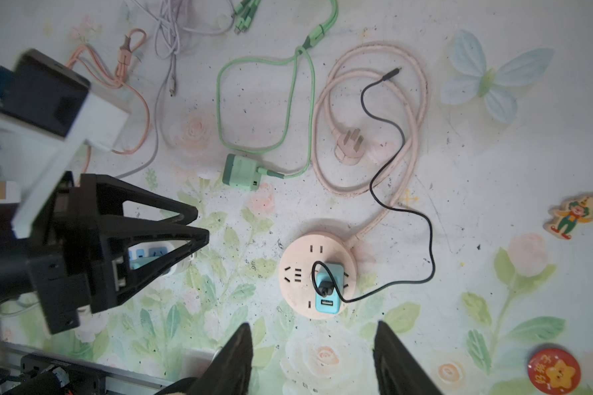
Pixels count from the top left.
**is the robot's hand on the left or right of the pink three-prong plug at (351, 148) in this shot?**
Left.

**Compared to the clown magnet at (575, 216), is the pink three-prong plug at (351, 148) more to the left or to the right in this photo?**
Left.

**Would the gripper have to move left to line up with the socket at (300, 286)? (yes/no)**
Yes.

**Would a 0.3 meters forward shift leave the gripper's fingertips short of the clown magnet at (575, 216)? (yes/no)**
No.

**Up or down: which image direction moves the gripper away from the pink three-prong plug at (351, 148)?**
Down.

